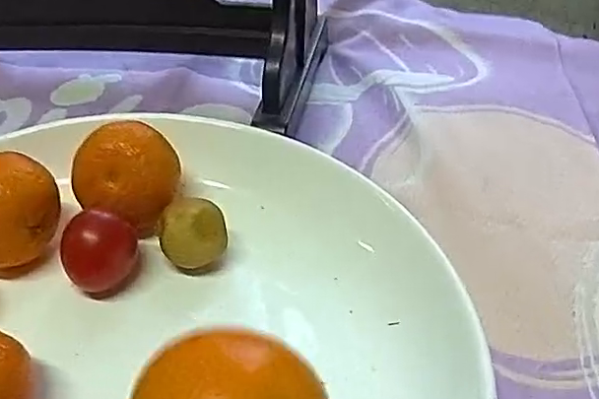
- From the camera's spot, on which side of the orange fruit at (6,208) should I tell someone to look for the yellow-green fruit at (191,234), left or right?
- right
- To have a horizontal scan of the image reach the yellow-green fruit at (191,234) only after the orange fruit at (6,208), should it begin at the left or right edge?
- left
